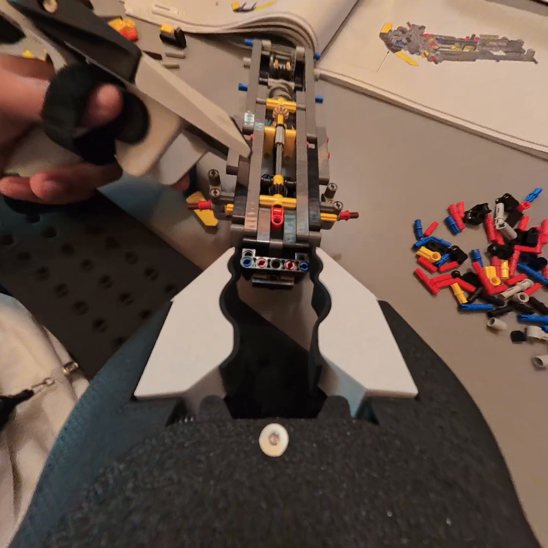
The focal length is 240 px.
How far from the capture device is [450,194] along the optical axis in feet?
0.694

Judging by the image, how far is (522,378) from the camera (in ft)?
0.549

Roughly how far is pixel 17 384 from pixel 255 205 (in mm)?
209

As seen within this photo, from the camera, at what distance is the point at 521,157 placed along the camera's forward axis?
0.220 m

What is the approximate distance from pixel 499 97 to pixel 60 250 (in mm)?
424

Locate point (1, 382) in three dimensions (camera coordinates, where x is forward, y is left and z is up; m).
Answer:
(0.170, 0.189, -0.076)

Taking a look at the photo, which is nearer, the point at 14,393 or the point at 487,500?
the point at 487,500

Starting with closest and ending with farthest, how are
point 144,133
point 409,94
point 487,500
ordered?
point 487,500
point 144,133
point 409,94

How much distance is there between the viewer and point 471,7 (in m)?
0.275

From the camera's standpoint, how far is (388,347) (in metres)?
0.073

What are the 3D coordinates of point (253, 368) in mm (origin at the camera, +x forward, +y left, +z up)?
(158, 14, -63)

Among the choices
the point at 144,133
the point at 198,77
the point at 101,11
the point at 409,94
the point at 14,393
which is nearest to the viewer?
the point at 144,133

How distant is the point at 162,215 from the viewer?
21.6 cm

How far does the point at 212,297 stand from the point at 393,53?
13.12 inches

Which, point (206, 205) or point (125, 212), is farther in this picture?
point (125, 212)

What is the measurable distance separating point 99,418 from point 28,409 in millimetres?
173

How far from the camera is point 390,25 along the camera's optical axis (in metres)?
0.269

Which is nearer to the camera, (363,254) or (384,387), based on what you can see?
(384,387)

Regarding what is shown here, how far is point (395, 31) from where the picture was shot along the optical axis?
0.266 m

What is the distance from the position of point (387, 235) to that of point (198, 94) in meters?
0.169

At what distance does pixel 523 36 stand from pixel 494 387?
1.229 feet

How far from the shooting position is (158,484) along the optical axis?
4.4cm

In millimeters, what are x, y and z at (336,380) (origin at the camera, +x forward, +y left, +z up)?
(67, -18, -30)
